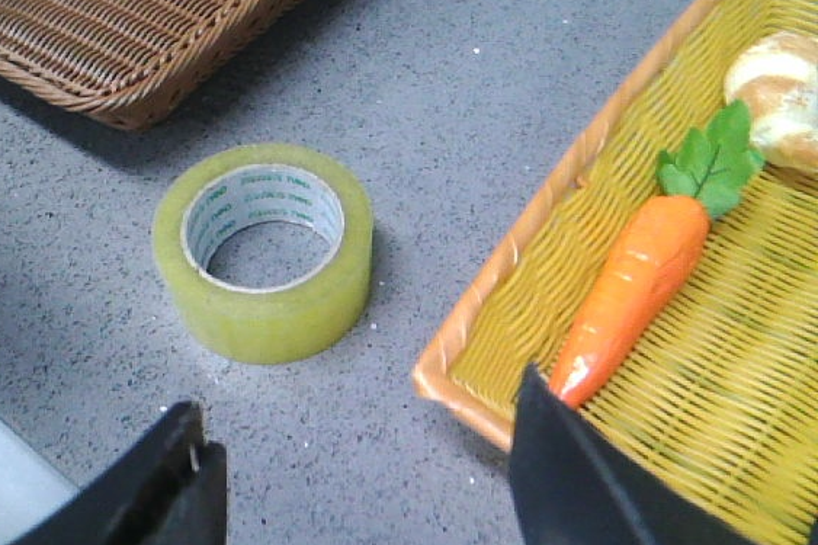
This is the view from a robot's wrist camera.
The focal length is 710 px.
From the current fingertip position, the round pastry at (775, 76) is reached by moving 229mm right, 22mm up and 309mm forward.
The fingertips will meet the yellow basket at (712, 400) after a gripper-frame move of 168mm right, 116mm down and 200mm forward.
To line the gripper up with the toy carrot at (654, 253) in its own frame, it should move 144mm right and 53mm down.
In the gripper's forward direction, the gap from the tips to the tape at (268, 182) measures 281mm.
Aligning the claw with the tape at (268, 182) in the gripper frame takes 49mm left and 31mm down.
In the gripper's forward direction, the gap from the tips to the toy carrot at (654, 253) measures 231mm.
